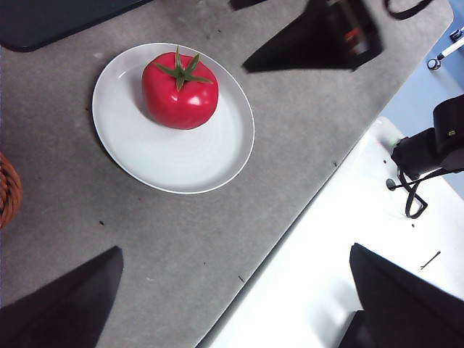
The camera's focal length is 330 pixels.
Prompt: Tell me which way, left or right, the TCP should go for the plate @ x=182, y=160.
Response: left

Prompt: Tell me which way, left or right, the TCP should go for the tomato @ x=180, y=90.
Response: left

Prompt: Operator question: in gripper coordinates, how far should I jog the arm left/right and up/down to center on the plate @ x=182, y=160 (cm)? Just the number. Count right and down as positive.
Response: -6.5, 4.7

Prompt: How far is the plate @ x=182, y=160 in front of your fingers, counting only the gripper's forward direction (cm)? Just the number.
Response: 25.5

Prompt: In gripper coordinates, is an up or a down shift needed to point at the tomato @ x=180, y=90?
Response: up

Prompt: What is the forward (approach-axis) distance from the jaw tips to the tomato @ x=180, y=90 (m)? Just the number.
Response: 0.244

